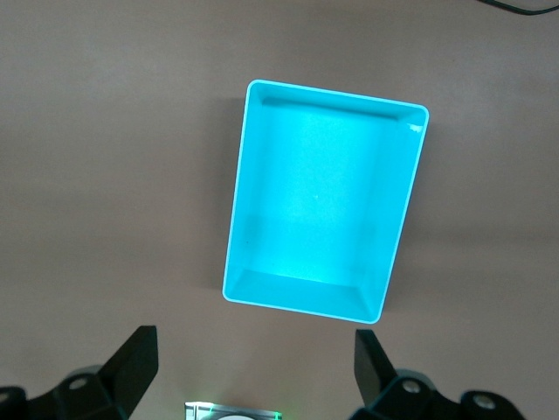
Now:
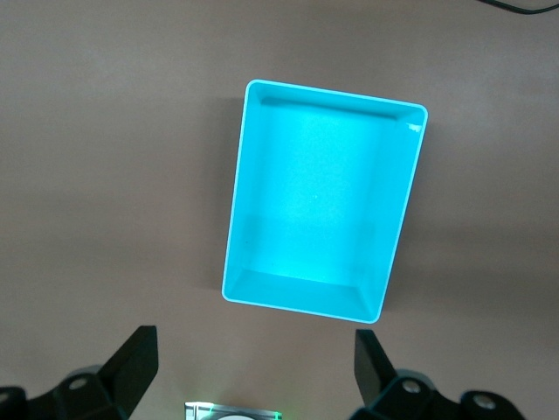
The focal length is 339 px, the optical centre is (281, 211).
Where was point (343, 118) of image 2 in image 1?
[344, 118]
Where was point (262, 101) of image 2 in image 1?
[263, 102]
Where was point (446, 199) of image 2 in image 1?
[447, 200]
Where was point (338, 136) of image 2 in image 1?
[339, 137]
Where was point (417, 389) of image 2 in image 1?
on the gripper
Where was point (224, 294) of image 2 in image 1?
[224, 294]
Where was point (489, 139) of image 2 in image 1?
[490, 140]
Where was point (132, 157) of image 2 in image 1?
[133, 157]
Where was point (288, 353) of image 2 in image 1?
[289, 354]
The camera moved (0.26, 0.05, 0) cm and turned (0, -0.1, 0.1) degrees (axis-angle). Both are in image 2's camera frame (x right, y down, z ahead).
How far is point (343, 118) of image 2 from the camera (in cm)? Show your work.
Match in image 1: (344, 118)
Lens distortion: small
Corrected for the turn = (344, 118) rotated by (0, 0.1, -0.1) degrees = (344, 118)
Disparity in x = 344 - 343 = 1 px, too small to triangulate
Estimated depth ~ 54.0 cm
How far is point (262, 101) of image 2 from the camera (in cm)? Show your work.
Match in image 1: (263, 102)
Lens distortion: small
Corrected for the turn = (263, 102) rotated by (0, 0.1, -0.1) degrees = (263, 102)
Disparity in x = 263 - 262 = 1 px, too small to triangulate
Estimated depth ~ 53.5 cm
